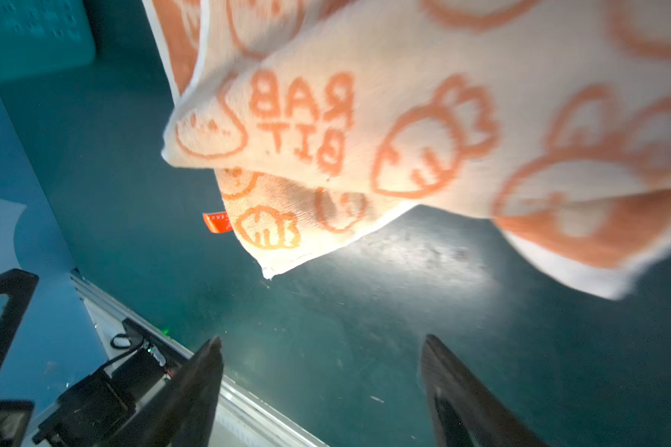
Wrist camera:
Q1. To fix the centring error on the orange tag at (217,222), should the camera be rotated right or left?
A1. Left.

Q2. If only the left half of the picture were kept, would the part of the towel at (497,109) be cropped out?
A2. Yes.

Q3. With the gripper at the image centre, which of its sides is less likely to bump the towel at (497,109), left or right?
A3. Left.

